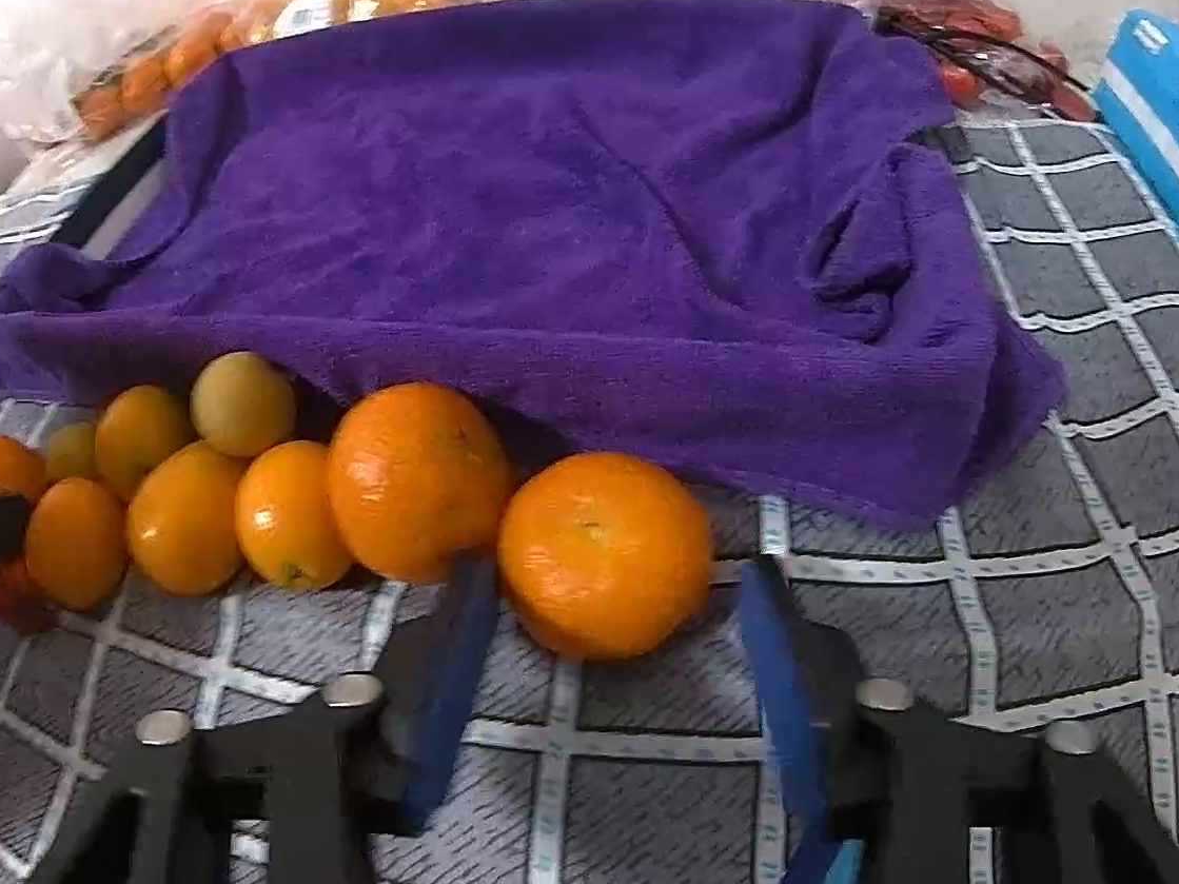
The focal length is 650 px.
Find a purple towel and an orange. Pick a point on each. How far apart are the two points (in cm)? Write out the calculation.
Purple towel: pixel (566, 236), depth: about 19.1 cm
Orange: pixel (608, 552), depth: about 10.5 cm
Gap in the image plane: about 7.6 cm
Depth gap = 19.1 - 10.5 = 8.6 cm
Total distance = sqrt(gap in the image plane^2 + depth gap^2) = sqrt(7.6^2 + 8.6^2) = 11.5 cm
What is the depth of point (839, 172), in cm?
18.2
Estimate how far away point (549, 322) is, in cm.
17.2
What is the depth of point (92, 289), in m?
0.199
